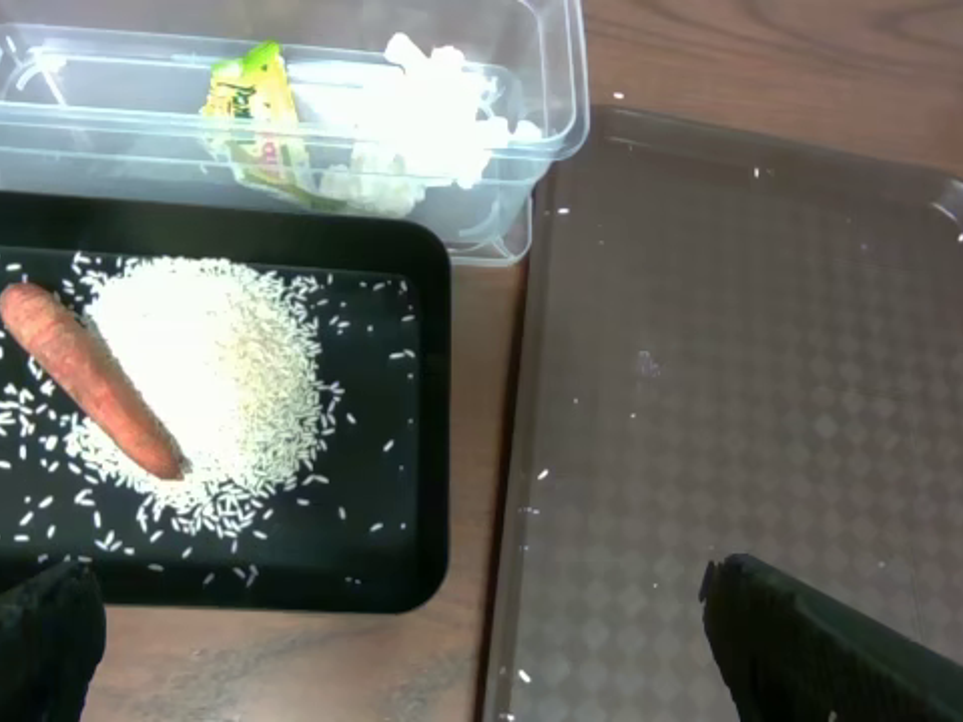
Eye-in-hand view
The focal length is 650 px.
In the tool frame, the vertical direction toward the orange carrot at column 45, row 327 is down.
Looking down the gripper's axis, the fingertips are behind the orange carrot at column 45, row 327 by 213 mm.
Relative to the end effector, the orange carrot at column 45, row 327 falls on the left.
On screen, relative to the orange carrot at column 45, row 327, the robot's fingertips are lower.
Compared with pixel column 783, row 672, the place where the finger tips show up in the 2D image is higher.
